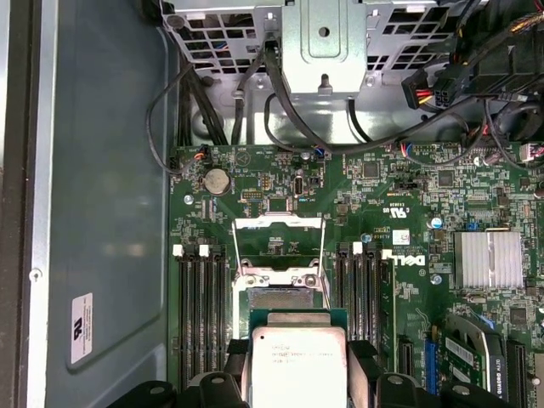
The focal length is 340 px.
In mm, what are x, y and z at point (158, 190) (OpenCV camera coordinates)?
(-88, -14, 260)

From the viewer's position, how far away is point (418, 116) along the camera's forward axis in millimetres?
281

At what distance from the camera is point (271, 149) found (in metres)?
0.27

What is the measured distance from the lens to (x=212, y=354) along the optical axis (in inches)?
10.40

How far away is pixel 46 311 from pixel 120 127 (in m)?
0.12

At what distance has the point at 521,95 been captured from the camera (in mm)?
220

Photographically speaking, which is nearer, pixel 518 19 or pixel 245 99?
pixel 518 19

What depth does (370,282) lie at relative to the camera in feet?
0.85

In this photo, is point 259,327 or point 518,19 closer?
point 259,327

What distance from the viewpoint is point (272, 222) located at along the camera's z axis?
0.880ft

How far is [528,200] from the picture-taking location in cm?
25.9

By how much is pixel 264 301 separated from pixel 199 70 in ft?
0.64

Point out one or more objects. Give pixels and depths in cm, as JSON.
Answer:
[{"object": "silver heatsink", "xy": [489, 259], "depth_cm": 24.9}, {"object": "green motherboard", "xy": [256, 182], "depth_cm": 27.2}, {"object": "cpu cover", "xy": [279, 222], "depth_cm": 26.8}]

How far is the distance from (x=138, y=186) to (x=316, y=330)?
152mm

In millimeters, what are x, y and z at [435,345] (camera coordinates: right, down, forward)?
(121, 101, 245)

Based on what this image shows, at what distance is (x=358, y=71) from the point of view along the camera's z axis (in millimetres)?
190

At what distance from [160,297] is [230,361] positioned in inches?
5.92

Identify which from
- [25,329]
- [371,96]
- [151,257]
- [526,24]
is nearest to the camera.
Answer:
[25,329]
